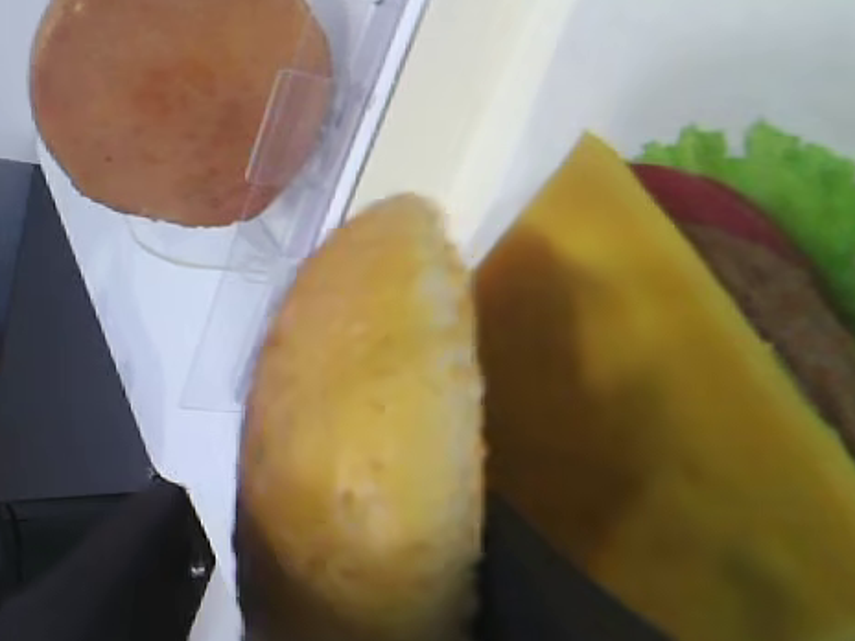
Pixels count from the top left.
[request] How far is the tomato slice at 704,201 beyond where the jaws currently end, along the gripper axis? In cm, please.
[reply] 3.7 centimeters
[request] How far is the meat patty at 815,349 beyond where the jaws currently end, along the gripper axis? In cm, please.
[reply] 0.9 centimeters
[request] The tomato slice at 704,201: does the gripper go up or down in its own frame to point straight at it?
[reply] Up
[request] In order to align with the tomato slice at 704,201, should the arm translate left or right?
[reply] Right
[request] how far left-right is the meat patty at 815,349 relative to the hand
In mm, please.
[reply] Right: 66 millimeters
